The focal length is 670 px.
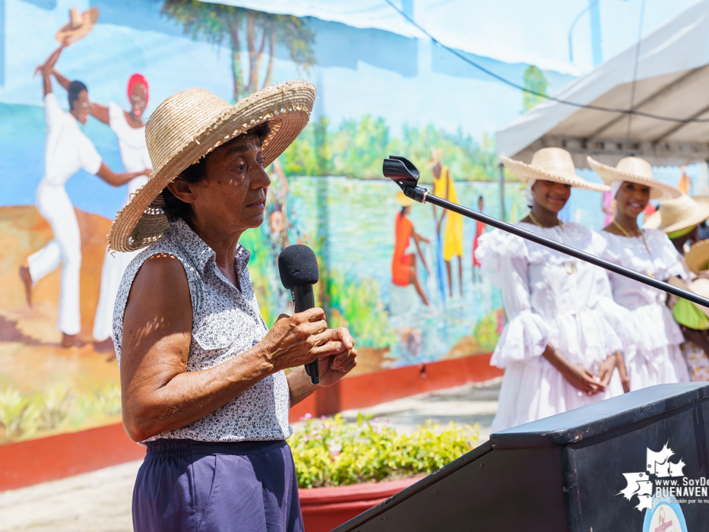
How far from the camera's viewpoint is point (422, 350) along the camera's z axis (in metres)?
8.81

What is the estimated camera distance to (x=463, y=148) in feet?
31.5

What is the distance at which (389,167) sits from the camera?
180cm

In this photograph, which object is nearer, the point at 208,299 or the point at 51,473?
the point at 208,299

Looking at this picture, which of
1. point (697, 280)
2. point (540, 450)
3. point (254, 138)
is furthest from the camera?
point (697, 280)

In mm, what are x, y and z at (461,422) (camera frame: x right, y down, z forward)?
(1131, 1656, 7038)

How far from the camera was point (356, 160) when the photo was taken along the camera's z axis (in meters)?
8.12

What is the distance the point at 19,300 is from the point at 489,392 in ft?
19.6

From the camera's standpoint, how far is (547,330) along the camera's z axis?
350 cm

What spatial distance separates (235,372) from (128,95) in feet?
16.8

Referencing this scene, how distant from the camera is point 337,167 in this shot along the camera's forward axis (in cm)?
790

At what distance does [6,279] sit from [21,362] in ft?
2.17

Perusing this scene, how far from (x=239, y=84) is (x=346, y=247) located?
2.27 metres

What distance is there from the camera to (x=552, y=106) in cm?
637

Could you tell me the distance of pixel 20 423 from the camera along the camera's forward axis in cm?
519

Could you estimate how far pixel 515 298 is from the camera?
3609mm

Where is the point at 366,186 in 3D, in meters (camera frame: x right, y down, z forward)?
(0.15, -0.98, 8.25)

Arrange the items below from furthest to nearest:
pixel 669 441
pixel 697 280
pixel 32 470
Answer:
pixel 32 470 → pixel 697 280 → pixel 669 441

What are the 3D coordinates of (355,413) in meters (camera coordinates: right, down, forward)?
(0.01, 1.69, 7.61)

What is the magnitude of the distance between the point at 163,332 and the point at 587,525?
1.00 metres

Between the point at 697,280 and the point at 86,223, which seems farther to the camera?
the point at 86,223

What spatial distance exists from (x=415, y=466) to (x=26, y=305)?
11.7 feet
